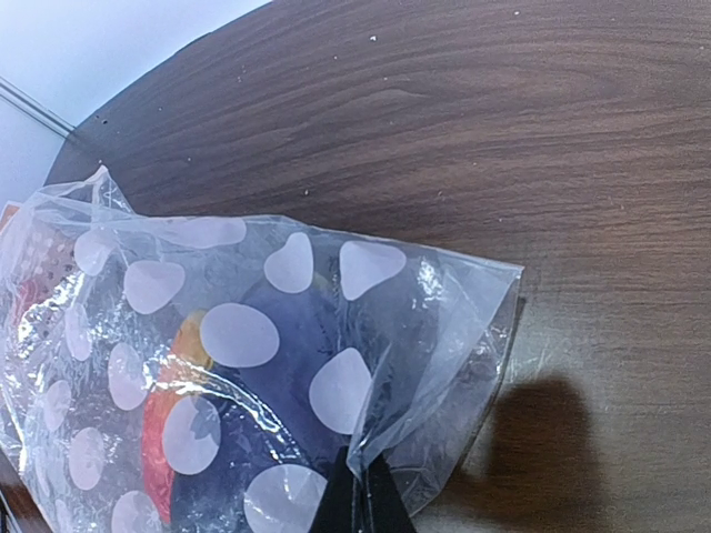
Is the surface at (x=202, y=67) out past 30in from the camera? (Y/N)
N.
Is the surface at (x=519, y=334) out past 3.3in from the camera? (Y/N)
Y.
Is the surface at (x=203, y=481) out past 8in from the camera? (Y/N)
N.
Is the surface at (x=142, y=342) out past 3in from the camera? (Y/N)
Y.
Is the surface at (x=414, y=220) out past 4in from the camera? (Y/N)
Y.
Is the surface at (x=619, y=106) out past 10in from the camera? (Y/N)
N.
